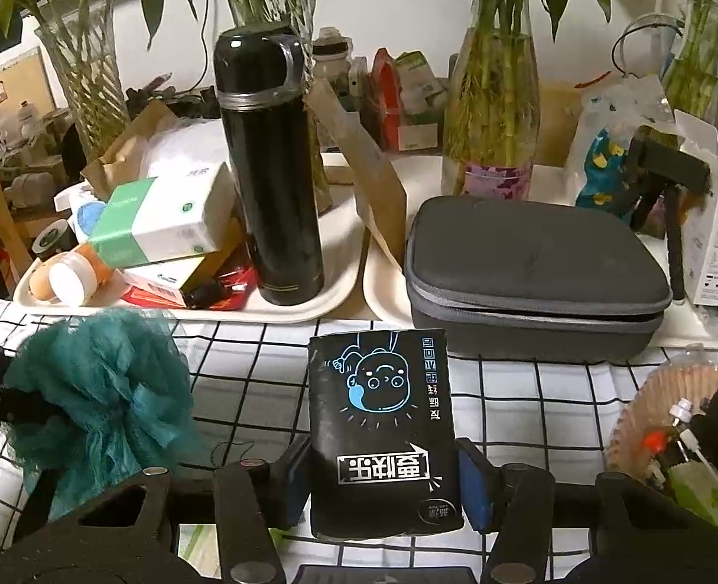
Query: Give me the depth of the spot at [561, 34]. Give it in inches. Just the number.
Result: 28.9
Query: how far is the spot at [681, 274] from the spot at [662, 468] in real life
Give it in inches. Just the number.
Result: 8.9
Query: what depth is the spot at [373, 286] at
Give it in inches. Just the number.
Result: 15.9
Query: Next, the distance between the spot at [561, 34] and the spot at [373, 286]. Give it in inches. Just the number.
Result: 29.0
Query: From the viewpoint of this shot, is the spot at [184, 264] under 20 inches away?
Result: Yes
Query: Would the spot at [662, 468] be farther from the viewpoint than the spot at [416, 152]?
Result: No
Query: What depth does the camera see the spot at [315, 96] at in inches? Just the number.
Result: 13.0
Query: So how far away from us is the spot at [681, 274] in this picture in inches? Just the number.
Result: 14.8
